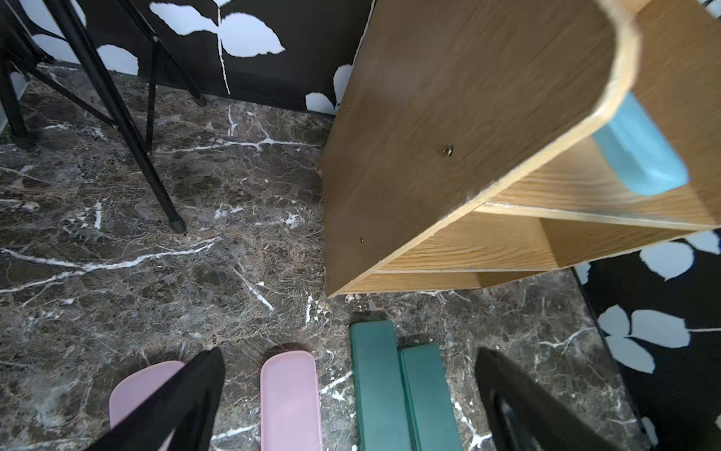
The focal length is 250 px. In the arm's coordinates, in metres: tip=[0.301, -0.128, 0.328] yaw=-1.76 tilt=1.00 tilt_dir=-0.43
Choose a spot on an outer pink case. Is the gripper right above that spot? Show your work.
Outer pink case: at (289, 379)
Going straight down, the gripper lands at: (277, 362)
Error right in the picture: about 0.018 m
Error up in the picture: about -0.019 m
Picture right, in the arm's axes = (cos(yaw), sin(yaw)) = (cos(-1.76), sin(-1.76)) = (-0.188, -0.982)
Picture up, in the arm's axes = (-sin(yaw), cos(yaw)) = (0.982, -0.188)
Move = error right * picture right + error up * picture up = 0.018 * (-0.188, -0.982) + (-0.019) * (0.982, -0.188) = (-0.022, -0.014) m
Goal = tip + move = (0.301, -0.128) + (-0.022, -0.014) = (0.279, -0.142) m
Length of the move = sqrt((-0.022)^2 + (-0.014)^2) = 0.026 m
Lined up (within 0.02 m)? 0.026 >= 0.02, so no
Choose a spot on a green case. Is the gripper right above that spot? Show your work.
Green case: at (381, 418)
Going straight down, the gripper lands at: (277, 362)
Error right in the picture: about 0.147 m
Error up in the picture: about -0.065 m
Picture right, in the arm's axes = (cos(yaw), sin(yaw)) = (cos(-1.76), sin(-1.76)) = (-0.188, -0.982)
Picture up, in the arm's axes = (-sin(yaw), cos(yaw)) = (0.982, -0.188)
Move = error right * picture right + error up * picture up = 0.147 * (-0.188, -0.982) + (-0.065) * (0.982, -0.188) = (-0.091, -0.132) m
Goal = tip + move = (0.301, -0.128) + (-0.091, -0.132) = (0.210, -0.260) m
Length of the move = sqrt((-0.091)^2 + (-0.132)^2) = 0.160 m
Lined up (within 0.02 m)? 0.160 >= 0.02, so no
